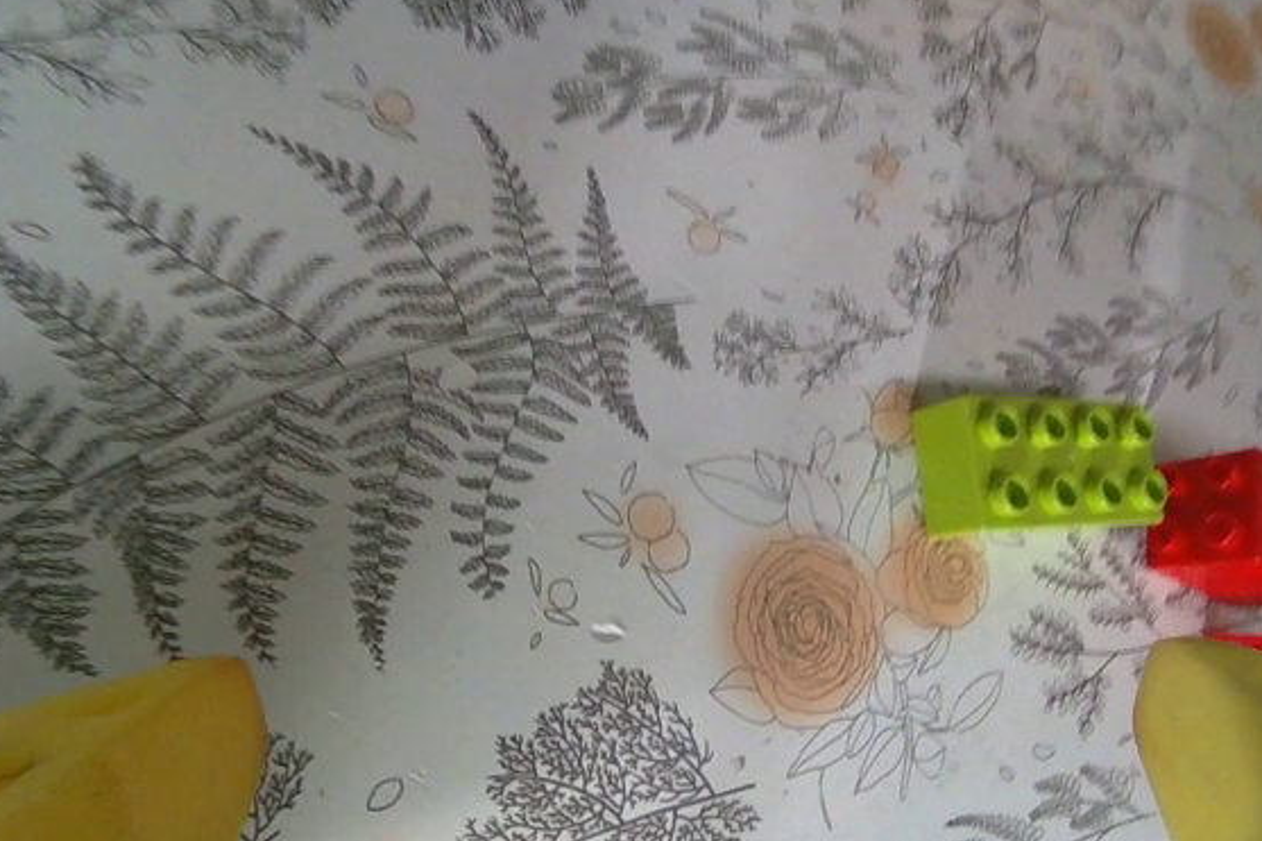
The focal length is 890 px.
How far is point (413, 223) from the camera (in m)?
0.177
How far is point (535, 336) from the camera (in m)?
0.182
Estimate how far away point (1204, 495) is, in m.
0.237
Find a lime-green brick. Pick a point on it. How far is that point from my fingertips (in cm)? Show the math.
Where the fingertips would meet: at (697, 694), depth ~ 9.4 cm
Lime-green brick: at (1007, 461), depth ~ 20.5 cm
Ahead = object depth - fingertip depth = 20.5 - 9.4 = 11.1 cm
Right of the fingertips ~ 7.4 cm
Down from the fingertips ~ -1.3 cm
Distance = sqrt(ahead**2 + right**2 + down**2) = sqrt(11.1**2 + 7.4**2 + (-1.3)**2) = 13.4 cm
